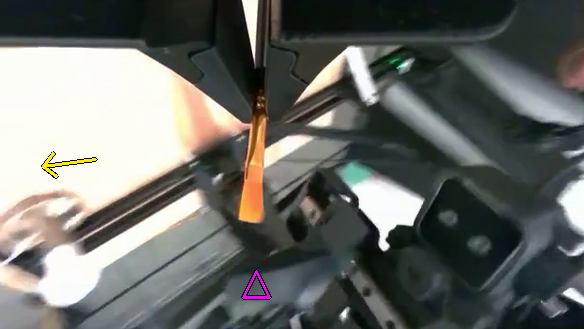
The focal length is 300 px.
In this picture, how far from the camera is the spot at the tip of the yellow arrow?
409 millimeters

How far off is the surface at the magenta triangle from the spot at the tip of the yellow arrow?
428 millimeters

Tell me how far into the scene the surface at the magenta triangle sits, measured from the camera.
137 millimeters

